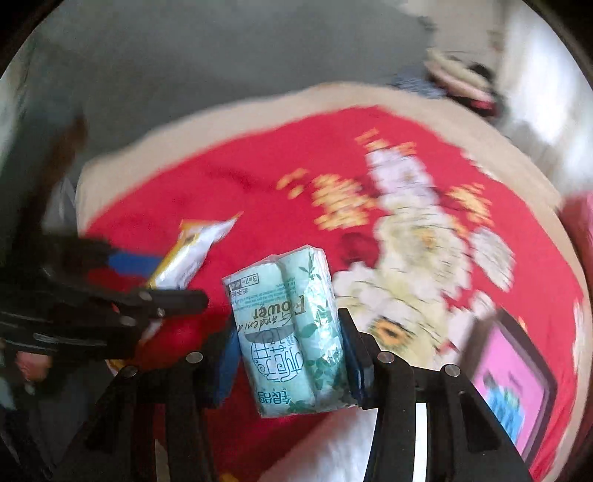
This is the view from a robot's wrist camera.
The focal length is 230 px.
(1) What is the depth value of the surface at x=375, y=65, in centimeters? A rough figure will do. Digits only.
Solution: 75
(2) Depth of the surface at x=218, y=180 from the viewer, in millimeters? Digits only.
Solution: 284
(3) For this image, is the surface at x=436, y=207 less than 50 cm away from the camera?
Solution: yes
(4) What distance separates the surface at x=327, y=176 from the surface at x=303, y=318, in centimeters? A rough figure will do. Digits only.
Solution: 25
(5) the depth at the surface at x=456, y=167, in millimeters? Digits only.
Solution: 377
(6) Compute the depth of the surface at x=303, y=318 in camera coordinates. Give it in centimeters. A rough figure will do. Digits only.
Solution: 9
